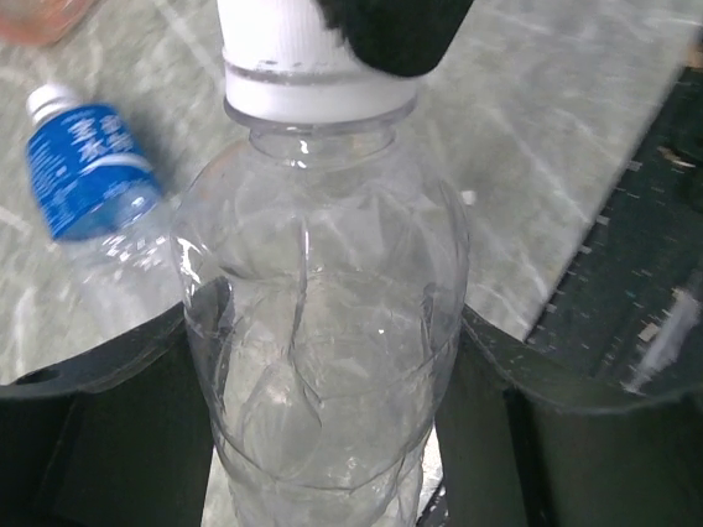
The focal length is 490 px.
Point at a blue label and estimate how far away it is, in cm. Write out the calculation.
Position in the image: (86, 158)
Edges: (32, 189), (134, 139)
Apparent size = sqrt((134 - 32)**2 + (189 - 139)**2) = 114 px
True size ~ 7.0 cm
Depth = focal length * true size / apparent size = 490 * 7.0 / 114 = 30.1 cm
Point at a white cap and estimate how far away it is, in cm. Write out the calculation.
Position in the image: (52, 99)
Edges: (28, 112), (72, 89)
Apparent size = sqrt((72 - 28)**2 + (112 - 89)**2) = 50 px
True size ~ 3.0 cm
Depth = focal length * true size / apparent size = 490 * 3.0 / 50 = 29.4 cm
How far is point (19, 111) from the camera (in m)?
0.356
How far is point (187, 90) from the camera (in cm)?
33.7
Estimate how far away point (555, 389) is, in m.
0.070
